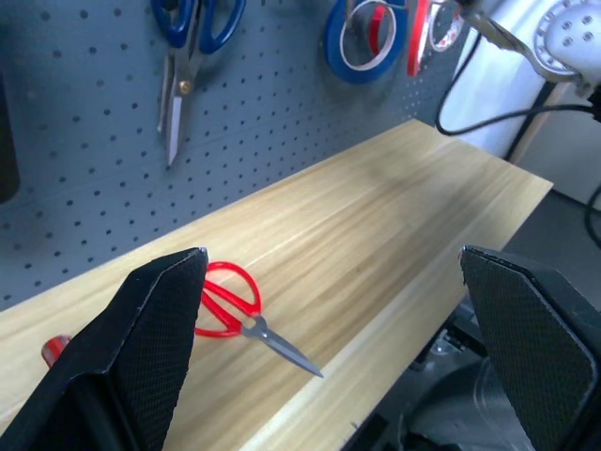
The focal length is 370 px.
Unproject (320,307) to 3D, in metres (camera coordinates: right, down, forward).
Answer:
(0.023, 0.081, 0.371)

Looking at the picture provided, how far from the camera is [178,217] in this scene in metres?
0.422

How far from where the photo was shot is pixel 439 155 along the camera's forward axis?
25.78 inches

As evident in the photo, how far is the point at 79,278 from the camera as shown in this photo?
0.360 meters

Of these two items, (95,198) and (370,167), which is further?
(370,167)

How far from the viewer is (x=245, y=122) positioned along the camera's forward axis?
0.418 metres

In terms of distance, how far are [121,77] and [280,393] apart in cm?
28.8

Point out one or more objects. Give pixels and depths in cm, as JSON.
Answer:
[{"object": "blue roll", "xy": [359, 42], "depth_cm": 48.7}]

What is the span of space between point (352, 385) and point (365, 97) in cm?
43.7

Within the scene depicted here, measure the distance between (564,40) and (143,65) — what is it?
1.043 feet

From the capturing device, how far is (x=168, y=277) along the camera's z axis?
0.077m

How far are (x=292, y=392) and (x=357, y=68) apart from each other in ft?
1.241

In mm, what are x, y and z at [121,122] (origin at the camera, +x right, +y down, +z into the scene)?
(-150, -90, 312)

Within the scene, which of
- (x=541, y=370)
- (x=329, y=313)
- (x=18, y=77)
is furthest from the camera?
(x=329, y=313)

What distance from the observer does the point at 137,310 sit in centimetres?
6.6

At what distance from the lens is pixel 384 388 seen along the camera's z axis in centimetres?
31.4

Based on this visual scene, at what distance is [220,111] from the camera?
0.383 meters

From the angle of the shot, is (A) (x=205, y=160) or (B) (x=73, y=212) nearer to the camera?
(B) (x=73, y=212)
